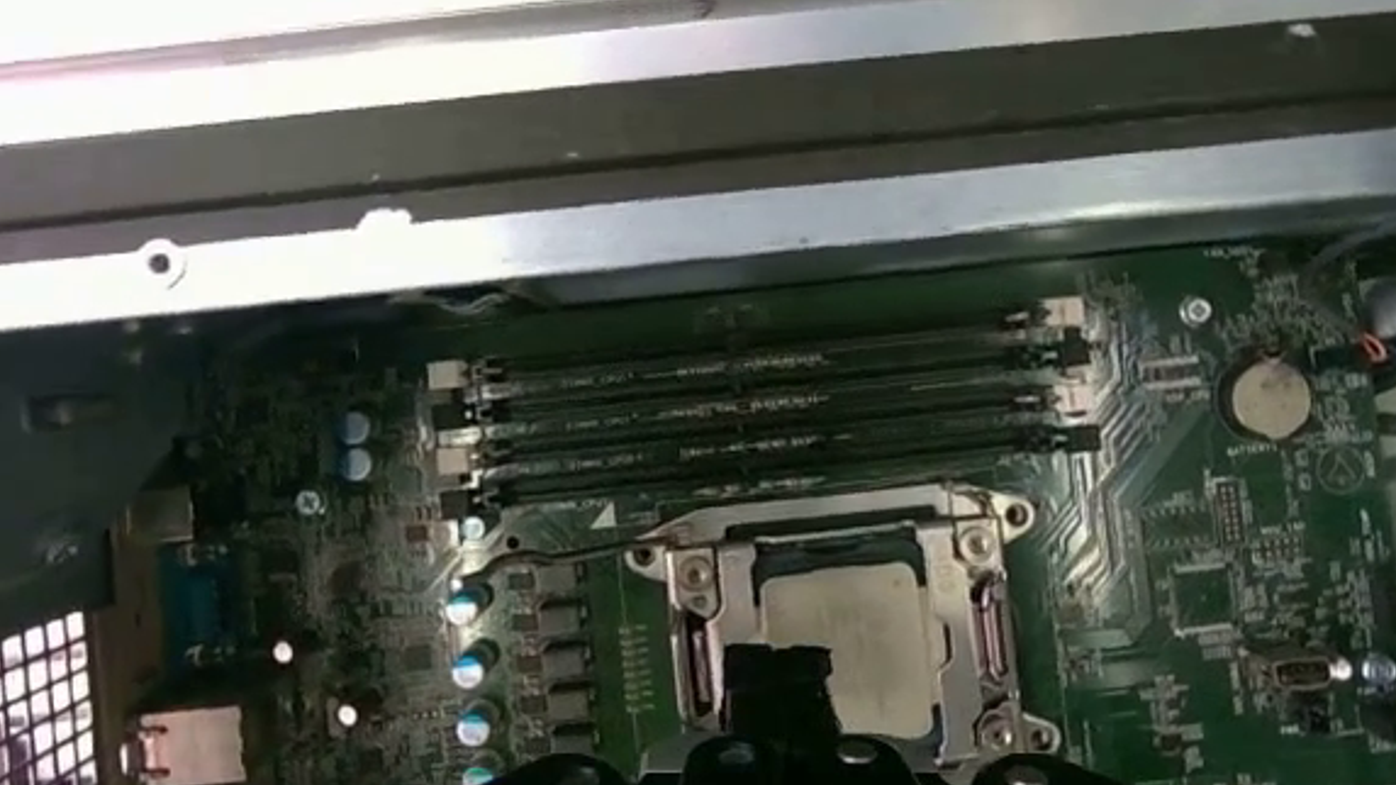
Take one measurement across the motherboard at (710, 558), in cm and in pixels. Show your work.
Actual size ~ 30.7 cm
Opposite edges: (169, 550), (1394, 569)
Size in the image = sqrt((1394 - 169)**2 + (569 - 550)**2) = 1225 px
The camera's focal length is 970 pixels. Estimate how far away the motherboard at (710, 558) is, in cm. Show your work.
Distance from the camera = focal length * actual size / size in the image = 970 * 30.7 / 1225 = 24.3 cm
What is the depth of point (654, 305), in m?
0.245
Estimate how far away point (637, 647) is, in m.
0.241
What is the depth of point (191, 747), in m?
0.210
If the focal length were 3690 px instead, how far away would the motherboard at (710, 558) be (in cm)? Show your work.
Distance from the camera = focal length * actual size / size in the image = 3690 * 30.7 / 1225 = 92.5 cm
